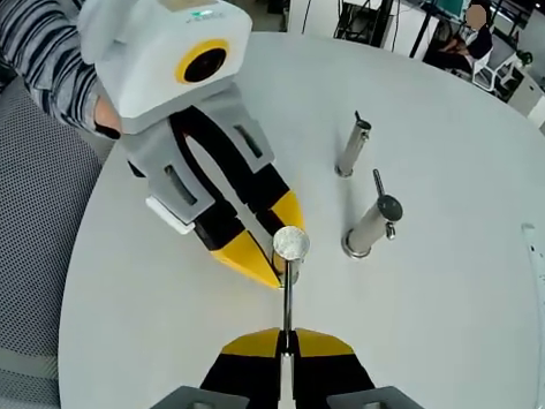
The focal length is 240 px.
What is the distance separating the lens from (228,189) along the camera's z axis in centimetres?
21.7

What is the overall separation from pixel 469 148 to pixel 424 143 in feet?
0.357

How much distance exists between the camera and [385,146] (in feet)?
0.849

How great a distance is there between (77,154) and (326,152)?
29.6 centimetres

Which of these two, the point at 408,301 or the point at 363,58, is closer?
the point at 408,301

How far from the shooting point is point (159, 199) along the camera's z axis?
119mm

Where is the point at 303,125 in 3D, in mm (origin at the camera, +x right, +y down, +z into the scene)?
(35, -91, 267)

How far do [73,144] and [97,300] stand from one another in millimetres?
194

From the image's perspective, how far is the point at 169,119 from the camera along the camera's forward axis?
125 mm

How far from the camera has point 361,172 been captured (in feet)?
0.773

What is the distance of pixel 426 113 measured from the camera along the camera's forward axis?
311mm

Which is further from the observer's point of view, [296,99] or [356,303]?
[296,99]

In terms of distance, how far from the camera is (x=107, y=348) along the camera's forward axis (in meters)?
0.138

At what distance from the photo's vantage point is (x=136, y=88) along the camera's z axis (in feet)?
0.268

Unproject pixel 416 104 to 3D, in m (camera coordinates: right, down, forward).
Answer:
(0.230, -0.166, 0.320)

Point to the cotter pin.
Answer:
(285, 304)

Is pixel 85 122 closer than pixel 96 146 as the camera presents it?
Yes

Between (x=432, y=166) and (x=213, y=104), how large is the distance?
0.257m
